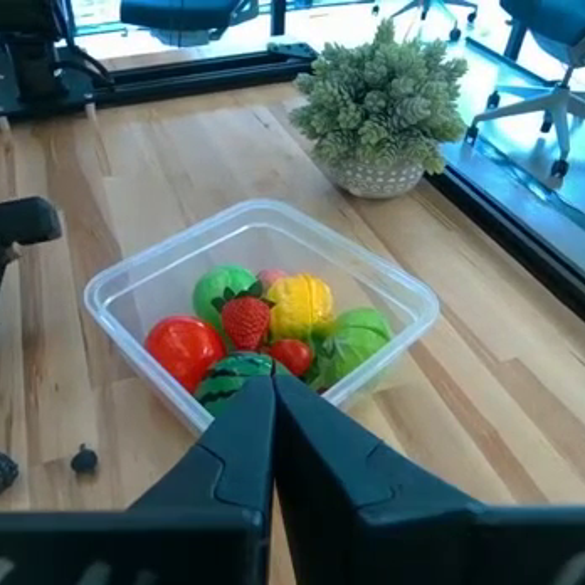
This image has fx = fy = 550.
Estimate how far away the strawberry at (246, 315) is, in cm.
37.7
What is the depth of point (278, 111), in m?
0.690
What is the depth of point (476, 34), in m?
3.528
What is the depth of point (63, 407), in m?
0.363
